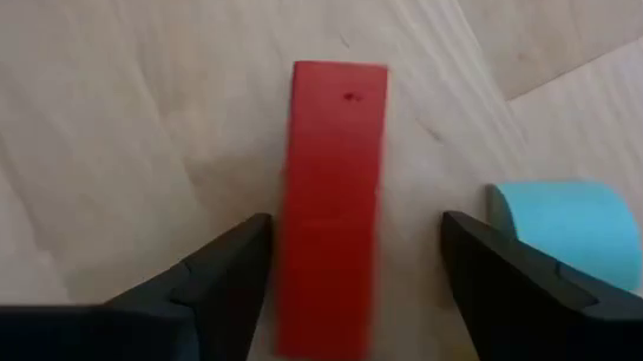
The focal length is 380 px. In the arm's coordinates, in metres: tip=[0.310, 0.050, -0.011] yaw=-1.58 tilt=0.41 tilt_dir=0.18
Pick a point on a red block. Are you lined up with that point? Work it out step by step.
Red block: pixel (327, 237)
Going straight down, the gripper lands at: (361, 226)
Gap right in the image ≈ -0.008 m
Gap up in the image ≈ 0.000 m
Image right, in the arm's axes = (cos(yaw), sin(yaw)) = (cos(-1.58), sin(-1.58)) = (-0.009, -1.000)
Image up, in the arm's axes = (-sin(yaw), cos(yaw)) = (1.000, -0.009)
Move = gap right * image right + gap up * image up = -0.008 * (-0.009, -1.000) + 0.000 * (1.000, -0.009) = (0.000, 0.008) m
Goal = tip + move = (0.310, 0.050) + (0.000, 0.008) = (0.310, 0.058) m
Length of the move = sqrt(0.000^2 + 0.008^2) = 0.008 m
Lined up (within 0.02 m)? 0.008 < 0.02, so yes
